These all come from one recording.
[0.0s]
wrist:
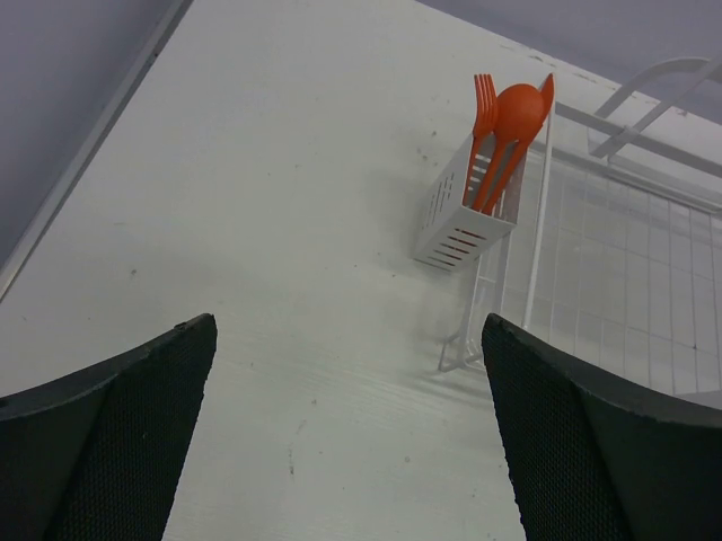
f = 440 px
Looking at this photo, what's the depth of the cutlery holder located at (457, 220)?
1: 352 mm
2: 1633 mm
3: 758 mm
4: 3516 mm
1
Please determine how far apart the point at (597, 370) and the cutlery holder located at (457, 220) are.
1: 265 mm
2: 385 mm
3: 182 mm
1
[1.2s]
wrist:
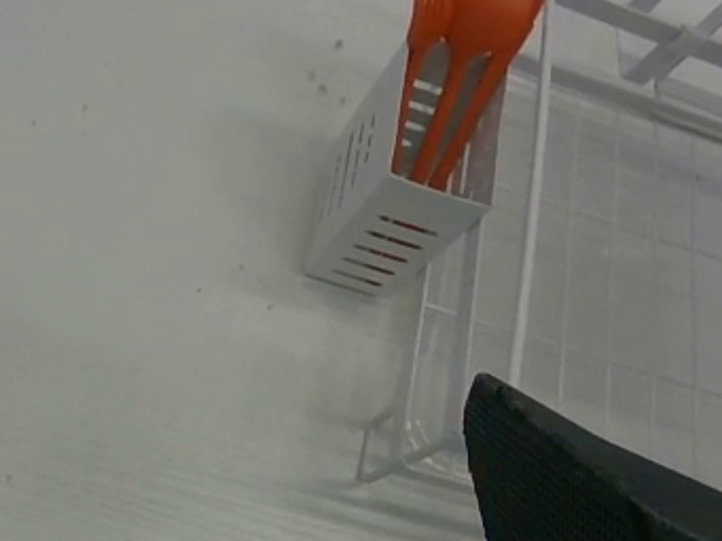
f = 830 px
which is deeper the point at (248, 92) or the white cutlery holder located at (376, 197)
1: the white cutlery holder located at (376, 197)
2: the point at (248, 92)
2
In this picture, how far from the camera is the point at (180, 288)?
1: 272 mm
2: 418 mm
2
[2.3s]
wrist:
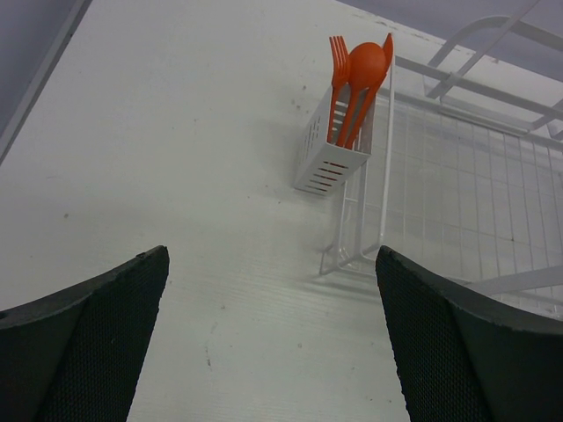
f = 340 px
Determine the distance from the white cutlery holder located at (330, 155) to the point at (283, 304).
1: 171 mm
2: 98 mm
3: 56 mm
1
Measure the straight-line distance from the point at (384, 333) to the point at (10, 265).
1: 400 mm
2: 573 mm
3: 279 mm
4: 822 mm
1
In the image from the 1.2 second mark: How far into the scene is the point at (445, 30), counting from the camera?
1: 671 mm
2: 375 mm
2
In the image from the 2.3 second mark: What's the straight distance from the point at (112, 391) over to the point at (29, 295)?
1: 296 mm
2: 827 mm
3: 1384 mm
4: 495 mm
1
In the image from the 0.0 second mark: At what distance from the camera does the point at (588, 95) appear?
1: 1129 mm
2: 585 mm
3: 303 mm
2
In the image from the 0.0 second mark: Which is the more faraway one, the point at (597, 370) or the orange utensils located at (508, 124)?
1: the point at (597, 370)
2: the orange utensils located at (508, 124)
2
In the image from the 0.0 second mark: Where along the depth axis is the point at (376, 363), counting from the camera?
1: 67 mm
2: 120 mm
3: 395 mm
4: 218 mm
3
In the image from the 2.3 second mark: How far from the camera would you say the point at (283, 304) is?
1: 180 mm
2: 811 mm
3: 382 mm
3
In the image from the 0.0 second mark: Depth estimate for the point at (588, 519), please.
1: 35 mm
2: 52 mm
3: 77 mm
3
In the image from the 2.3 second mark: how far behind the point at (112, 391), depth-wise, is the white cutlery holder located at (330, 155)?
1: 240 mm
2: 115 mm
1
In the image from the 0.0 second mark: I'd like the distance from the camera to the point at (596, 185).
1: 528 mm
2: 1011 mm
1
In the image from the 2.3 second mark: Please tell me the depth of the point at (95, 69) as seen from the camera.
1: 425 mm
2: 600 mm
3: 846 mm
1
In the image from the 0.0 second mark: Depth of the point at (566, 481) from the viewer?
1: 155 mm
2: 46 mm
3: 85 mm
3
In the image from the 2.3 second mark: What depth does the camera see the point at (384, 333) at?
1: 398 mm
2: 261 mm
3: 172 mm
1
